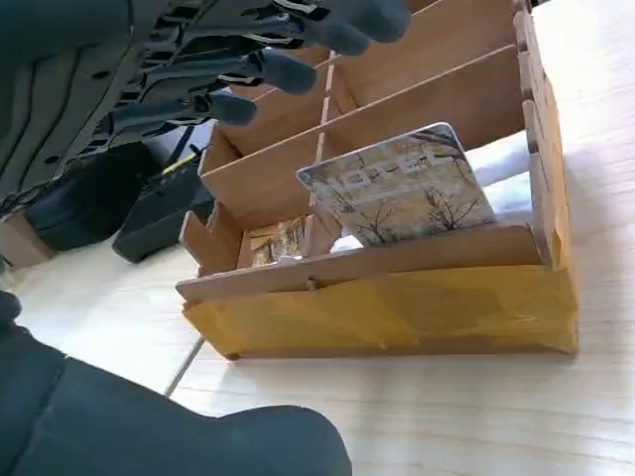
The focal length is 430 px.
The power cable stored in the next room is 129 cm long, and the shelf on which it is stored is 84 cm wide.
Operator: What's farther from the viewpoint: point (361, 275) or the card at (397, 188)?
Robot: Point (361, 275).
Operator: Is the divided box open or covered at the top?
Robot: The divided box is open at the top.
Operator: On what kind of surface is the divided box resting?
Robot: A light, wood-grained surface.
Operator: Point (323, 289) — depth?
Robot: 18.9 cm.
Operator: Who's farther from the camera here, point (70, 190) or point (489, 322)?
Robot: Point (70, 190).
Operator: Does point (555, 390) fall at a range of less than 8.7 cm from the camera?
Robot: Nope.
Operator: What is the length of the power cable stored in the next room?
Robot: 129 cm.
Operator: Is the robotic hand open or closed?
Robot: The robotic hand is open, with its fingers and thumb spread apart.
